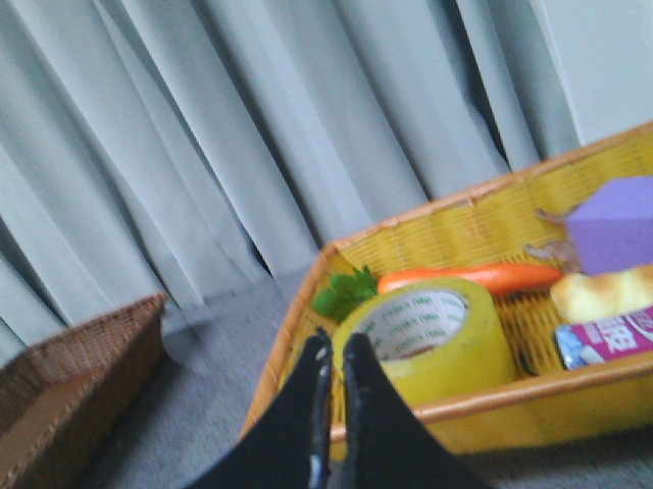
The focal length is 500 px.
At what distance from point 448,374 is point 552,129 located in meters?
0.44

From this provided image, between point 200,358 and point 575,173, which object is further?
point 200,358

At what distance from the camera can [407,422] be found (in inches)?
3.03

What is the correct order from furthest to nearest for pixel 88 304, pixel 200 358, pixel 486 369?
pixel 88 304 → pixel 200 358 → pixel 486 369

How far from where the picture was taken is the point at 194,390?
0.50m

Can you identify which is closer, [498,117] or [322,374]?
[322,374]

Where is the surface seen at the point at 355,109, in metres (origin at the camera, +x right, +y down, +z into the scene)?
(0.031, -0.153, 0.614)

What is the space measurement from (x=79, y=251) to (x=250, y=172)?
0.28 metres

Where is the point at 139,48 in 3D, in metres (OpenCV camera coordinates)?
(-0.233, -0.226, 0.612)

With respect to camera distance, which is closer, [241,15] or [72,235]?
[241,15]

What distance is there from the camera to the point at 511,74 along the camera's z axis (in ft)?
1.94

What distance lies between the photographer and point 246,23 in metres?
0.60

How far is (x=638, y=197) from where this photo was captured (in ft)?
1.07

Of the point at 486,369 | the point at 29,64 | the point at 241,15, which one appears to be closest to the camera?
the point at 486,369

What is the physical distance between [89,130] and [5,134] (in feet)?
0.33

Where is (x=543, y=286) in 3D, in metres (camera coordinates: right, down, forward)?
(0.157, 0.039, 0.371)

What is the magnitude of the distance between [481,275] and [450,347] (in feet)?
0.39

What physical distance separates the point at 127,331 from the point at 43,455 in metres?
0.26

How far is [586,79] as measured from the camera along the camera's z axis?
0.57m

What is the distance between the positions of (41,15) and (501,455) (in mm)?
657

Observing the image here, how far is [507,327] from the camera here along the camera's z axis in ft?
1.21

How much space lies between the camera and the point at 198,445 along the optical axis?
40.9cm

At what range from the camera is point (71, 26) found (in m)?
0.60
